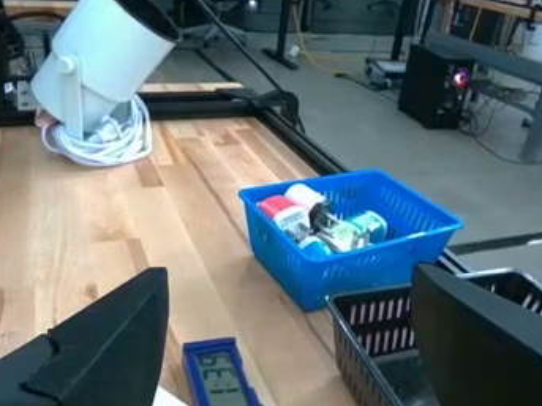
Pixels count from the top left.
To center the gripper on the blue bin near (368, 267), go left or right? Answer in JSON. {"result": "right"}
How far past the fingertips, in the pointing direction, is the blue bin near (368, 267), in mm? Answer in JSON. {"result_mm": 245}
